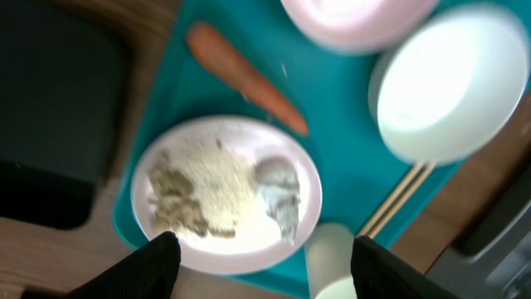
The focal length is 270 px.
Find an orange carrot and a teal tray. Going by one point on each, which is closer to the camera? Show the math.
Orange carrot: at (214, 52), depth ≈ 20.1 cm
Teal tray: at (325, 82), depth ≈ 24.4 cm
Compare the depths: 20.1 < 24.4
Closer to the camera: orange carrot
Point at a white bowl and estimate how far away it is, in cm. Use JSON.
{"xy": [449, 82], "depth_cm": 24.8}
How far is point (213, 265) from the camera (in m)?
0.304
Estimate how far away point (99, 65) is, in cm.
22.1
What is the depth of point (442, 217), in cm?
33.0
